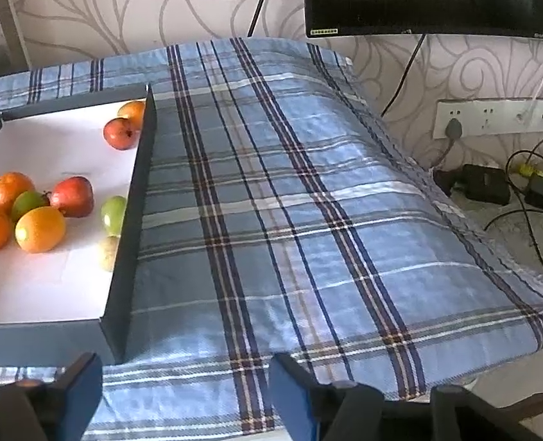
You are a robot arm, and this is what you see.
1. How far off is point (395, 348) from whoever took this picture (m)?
about 0.255m
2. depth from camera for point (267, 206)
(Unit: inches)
about 14.2in
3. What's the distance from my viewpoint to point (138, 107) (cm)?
about 44.5cm
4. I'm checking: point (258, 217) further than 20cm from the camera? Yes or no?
yes
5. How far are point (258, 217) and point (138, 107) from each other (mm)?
about 189mm
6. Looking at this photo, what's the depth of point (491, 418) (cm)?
about 7.6cm
